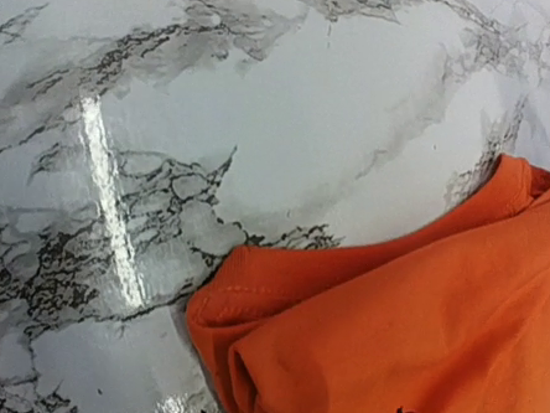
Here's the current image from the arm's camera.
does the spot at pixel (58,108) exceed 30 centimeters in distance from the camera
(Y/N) N
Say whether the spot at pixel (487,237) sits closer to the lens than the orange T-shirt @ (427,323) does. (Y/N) N
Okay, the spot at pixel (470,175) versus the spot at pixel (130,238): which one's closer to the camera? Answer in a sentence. The spot at pixel (130,238) is nearer the lens.
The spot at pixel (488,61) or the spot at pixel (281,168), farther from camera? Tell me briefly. Probably the spot at pixel (488,61).
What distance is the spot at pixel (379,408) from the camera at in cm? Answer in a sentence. The camera is 15.2 centimeters from the spot at pixel (379,408).
